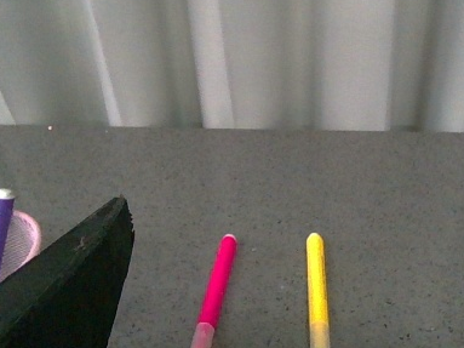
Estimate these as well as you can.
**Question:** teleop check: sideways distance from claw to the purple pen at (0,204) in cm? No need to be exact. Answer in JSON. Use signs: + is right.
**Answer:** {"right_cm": -22}

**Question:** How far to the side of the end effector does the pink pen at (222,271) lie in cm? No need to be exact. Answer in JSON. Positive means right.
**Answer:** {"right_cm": -6}

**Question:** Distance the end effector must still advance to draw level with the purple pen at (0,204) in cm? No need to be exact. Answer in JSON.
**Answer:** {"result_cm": 19}

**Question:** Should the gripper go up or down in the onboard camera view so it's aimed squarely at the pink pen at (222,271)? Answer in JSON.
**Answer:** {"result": "down"}

